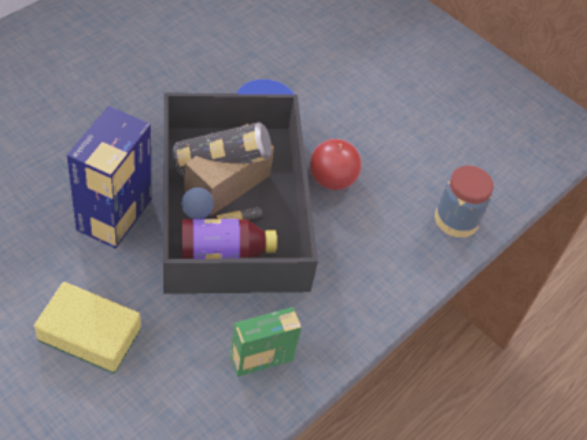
### Work out how far the ball at x=198, y=203 is from the camera's viewpoint.
about 4.0 ft

### How far is it from the sponge at x=88, y=328 over to the ball at x=198, y=203?
about 0.7 ft

### Distance from camera: which is greater, the box at x=265, y=341 or pixel x=531, y=421?
pixel x=531, y=421

### which of pixel x=498, y=399 and the sponge at x=88, y=328 does the camera see from farther away
pixel x=498, y=399

